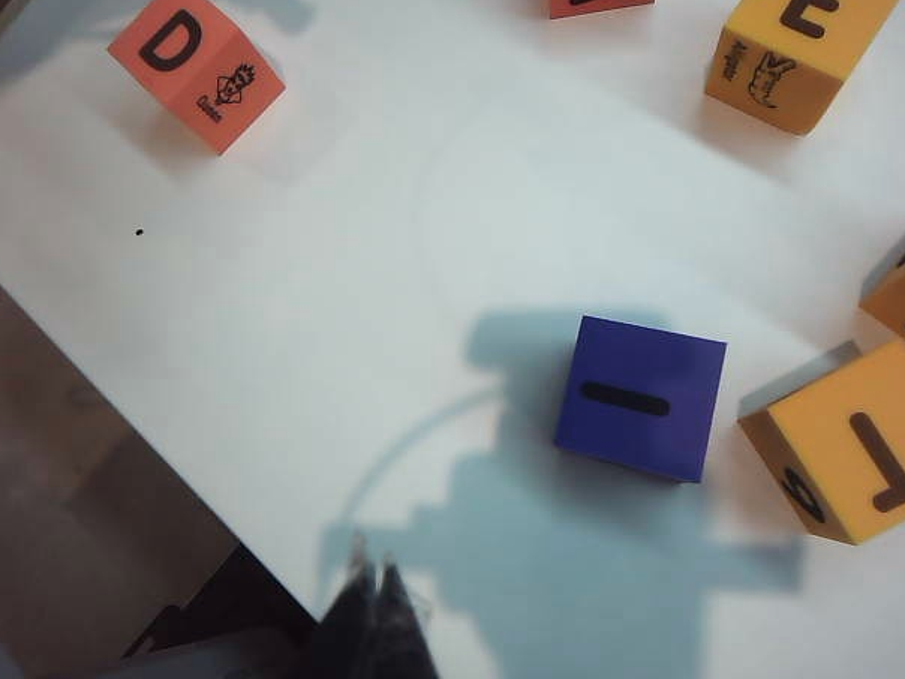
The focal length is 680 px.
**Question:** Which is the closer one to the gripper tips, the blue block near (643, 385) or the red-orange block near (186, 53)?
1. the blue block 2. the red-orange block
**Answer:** 1

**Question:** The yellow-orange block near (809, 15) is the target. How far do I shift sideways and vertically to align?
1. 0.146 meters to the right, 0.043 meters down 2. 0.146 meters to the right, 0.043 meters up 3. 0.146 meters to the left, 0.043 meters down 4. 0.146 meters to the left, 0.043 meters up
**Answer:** 2

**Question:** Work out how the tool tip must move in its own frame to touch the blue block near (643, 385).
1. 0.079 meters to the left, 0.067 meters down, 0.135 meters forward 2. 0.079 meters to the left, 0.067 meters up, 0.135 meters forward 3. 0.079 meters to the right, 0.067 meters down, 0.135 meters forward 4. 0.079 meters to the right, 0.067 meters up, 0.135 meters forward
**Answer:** 3

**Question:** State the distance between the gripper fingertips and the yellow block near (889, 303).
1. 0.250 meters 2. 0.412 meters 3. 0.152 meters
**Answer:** 1

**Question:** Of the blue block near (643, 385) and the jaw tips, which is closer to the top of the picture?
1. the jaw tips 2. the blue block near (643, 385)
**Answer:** 2

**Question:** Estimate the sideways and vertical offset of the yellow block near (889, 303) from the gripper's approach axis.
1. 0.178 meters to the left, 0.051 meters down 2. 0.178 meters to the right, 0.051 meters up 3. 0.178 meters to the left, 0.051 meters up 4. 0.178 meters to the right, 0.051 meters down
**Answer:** 4

